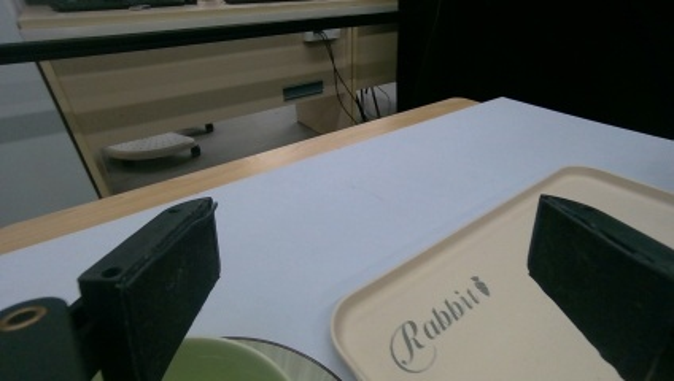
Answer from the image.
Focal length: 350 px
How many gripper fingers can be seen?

Two fingers.

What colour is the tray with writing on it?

The tray is beige.

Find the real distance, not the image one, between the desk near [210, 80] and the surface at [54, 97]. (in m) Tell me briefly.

Just about 0.476 m.

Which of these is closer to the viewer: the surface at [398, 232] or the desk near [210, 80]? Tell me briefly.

The surface at [398, 232], by the look of it.

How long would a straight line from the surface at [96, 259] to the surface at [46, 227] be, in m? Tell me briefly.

Just about 0.129 m.

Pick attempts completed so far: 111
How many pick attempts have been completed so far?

So far, 111 pick attempts have been completed.

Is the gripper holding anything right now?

No, the gripper is open and there is nothing between its fingers.

